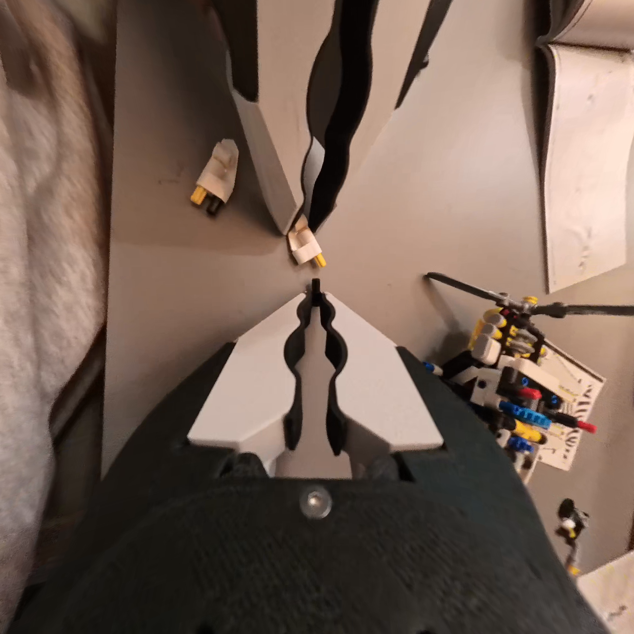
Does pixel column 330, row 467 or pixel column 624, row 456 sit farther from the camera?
pixel column 624, row 456
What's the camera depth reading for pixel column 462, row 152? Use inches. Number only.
7.4
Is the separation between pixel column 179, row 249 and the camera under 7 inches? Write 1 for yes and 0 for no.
1
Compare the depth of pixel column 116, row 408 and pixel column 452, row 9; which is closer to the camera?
pixel column 116, row 408
